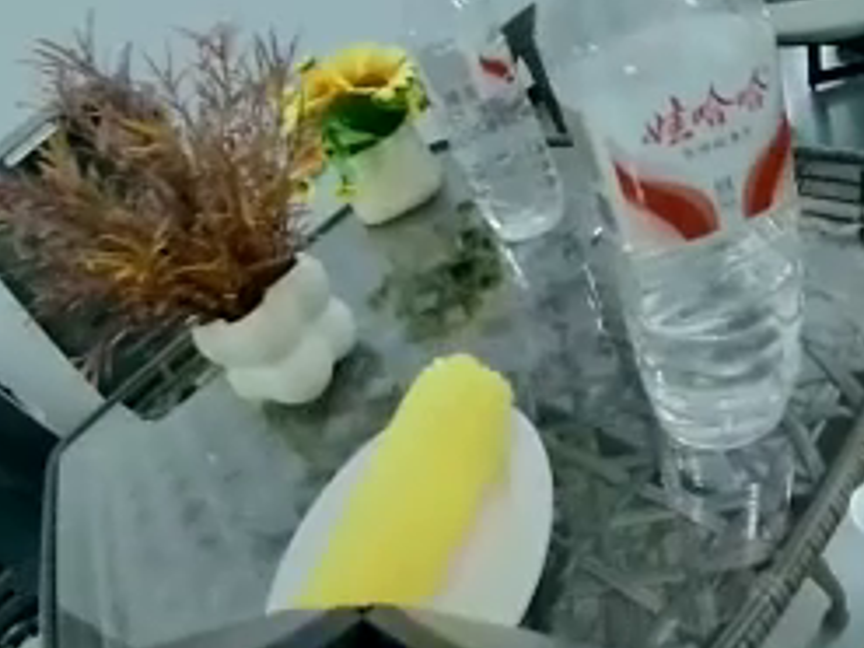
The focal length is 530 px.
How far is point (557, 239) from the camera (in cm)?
38.6
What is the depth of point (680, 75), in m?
0.111
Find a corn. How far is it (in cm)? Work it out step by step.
Location: (442, 450)
Endpoints: (365, 471), (470, 527)
Apparent span = √((470 − 365)² + (527 − 471)²) = 119 px
Actual span ≈ 5.2 cm
Depth = focal length × actual span ÷ apparent span = 530 × 5.2 ÷ 119 = 23.2 cm
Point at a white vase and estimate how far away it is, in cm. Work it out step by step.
Location: (281, 355)
Endpoints: (229, 378), (341, 305)
Apparent span = √((341 − 229)² + (378 − 305)²) = 134 px
Actual span ≈ 9.5 cm
Depth = focal length × actual span ÷ apparent span = 530 × 9.5 ÷ 134 = 37.6 cm
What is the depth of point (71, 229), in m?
0.268
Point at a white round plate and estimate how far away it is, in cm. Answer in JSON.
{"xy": [505, 548], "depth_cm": 21.2}
